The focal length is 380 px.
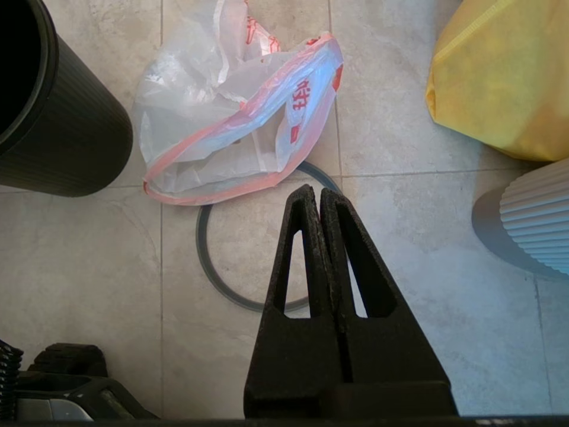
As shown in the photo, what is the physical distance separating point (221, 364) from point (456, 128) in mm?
536

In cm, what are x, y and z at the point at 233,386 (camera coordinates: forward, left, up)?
(60.5, 8.2, -27.9)

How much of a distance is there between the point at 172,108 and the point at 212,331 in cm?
36.4

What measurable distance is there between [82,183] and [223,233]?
0.24 meters

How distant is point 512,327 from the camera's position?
60.0cm

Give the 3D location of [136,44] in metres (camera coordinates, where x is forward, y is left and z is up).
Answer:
(0.682, 0.269, 0.307)

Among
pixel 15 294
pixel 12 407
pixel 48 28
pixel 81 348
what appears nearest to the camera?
pixel 12 407

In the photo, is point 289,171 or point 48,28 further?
point 289,171

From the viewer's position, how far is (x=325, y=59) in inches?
16.45

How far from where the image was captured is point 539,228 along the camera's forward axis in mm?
458

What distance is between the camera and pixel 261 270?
63.0 cm

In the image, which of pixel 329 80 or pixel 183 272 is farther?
pixel 183 272

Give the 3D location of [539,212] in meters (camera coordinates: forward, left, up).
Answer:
(0.445, -0.308, 0.002)

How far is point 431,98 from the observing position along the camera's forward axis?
639mm

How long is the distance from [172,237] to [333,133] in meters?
0.33

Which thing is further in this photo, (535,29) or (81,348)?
(81,348)

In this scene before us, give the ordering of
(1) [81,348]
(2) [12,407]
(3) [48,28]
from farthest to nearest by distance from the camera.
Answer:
(1) [81,348], (3) [48,28], (2) [12,407]

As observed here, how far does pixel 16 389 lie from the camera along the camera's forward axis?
1.238 ft

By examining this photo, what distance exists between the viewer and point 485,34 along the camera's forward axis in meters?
0.51

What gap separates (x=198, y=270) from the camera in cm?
63.3

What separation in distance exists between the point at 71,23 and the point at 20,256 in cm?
43.0

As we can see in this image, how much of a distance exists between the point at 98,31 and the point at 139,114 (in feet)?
0.74

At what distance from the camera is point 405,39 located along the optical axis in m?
0.67
